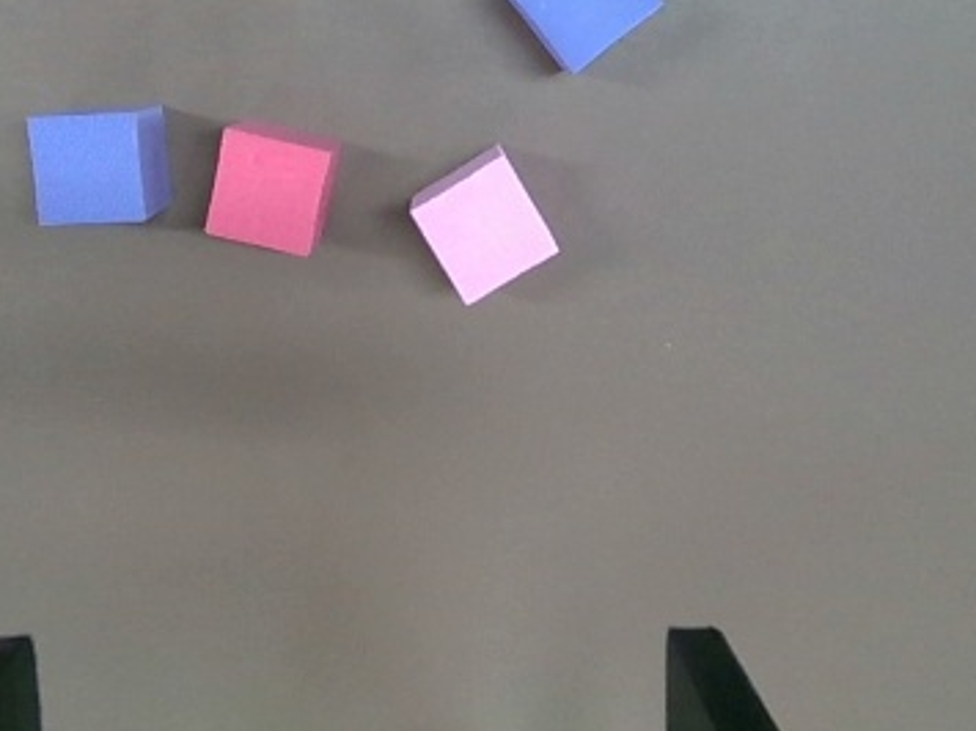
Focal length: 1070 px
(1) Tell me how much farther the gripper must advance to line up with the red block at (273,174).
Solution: 42.7cm
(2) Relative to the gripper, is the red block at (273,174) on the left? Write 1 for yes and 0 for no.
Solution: 1
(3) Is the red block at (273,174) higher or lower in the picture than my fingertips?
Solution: higher
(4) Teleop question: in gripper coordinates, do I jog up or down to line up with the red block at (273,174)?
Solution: up
